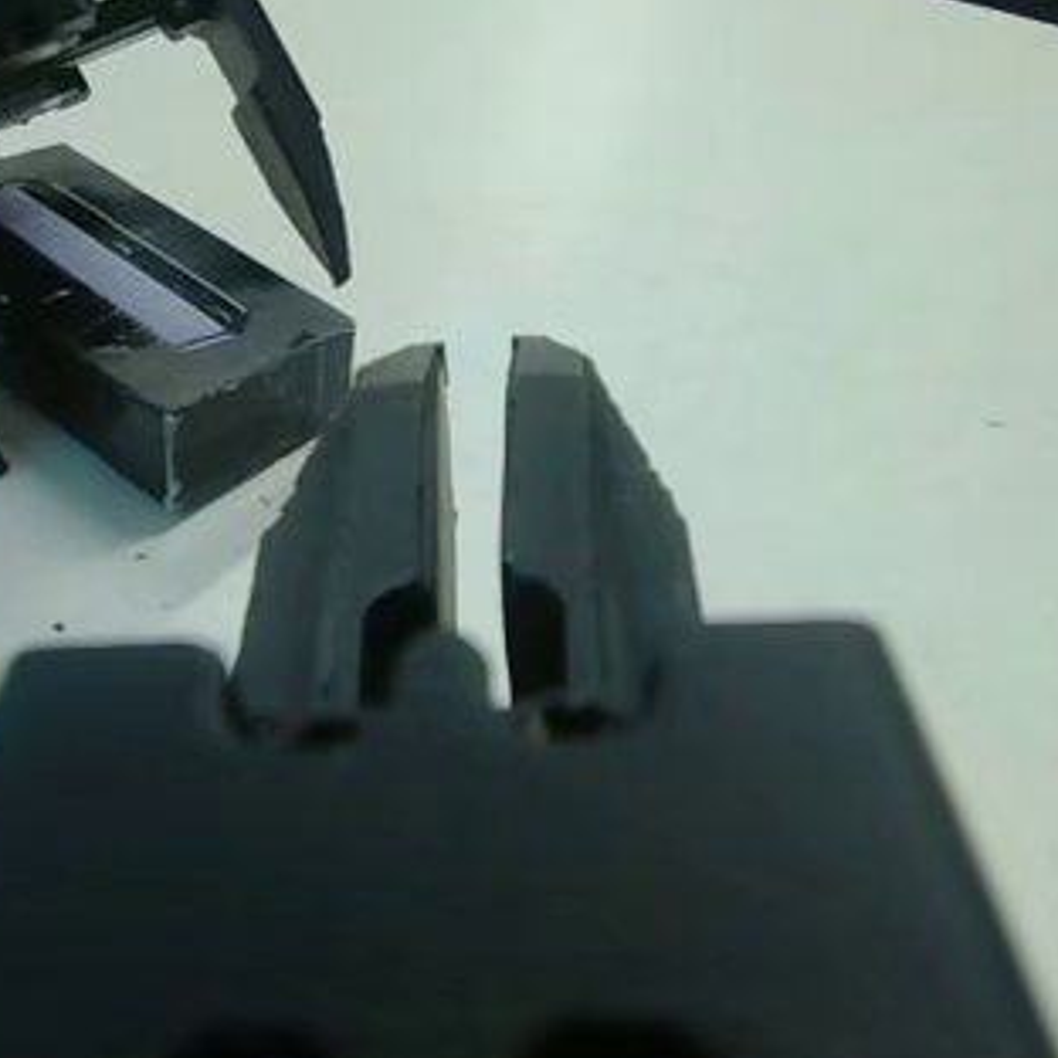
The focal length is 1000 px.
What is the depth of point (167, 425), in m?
0.196
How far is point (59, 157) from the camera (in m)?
0.268
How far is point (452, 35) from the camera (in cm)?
45.9
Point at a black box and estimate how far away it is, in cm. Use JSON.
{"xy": [110, 313], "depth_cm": 21.8}
